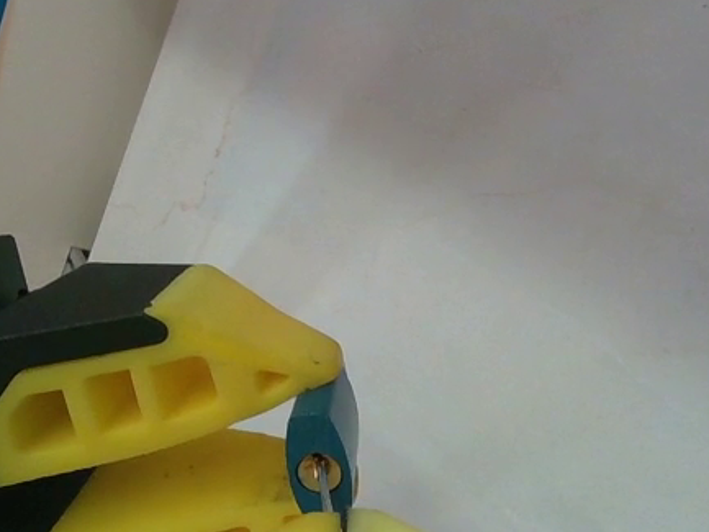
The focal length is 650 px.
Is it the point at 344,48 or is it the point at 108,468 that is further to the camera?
the point at 344,48

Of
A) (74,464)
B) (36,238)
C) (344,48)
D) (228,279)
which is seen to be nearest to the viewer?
(74,464)

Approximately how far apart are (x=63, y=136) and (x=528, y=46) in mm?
526

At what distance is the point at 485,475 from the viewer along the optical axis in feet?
0.801

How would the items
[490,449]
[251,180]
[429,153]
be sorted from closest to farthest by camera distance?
[490,449] → [429,153] → [251,180]

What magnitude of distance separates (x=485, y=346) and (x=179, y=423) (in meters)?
0.171

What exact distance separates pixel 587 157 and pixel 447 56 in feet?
0.334

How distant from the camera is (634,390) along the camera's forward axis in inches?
8.25

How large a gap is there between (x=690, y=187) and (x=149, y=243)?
0.439 metres

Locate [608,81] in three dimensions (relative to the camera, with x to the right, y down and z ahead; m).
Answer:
(0.094, -0.068, 0.246)

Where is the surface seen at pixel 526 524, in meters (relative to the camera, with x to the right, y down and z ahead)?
(0.062, 0.093, 0.227)

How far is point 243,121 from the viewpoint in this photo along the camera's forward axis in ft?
1.519

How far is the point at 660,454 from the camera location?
7.82 inches

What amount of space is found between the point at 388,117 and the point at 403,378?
137 mm

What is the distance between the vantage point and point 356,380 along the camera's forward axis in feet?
1.028

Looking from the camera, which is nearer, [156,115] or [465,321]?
[465,321]

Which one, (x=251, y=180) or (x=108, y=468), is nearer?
(x=108, y=468)

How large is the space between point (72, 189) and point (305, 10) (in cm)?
37.5

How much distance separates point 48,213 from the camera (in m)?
0.677

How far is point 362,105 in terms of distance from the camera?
359mm

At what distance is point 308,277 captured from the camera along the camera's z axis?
363mm

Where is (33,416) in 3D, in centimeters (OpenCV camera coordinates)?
(-5.5, 2.6, 10.6)

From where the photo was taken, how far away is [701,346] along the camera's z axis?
19.8 centimetres
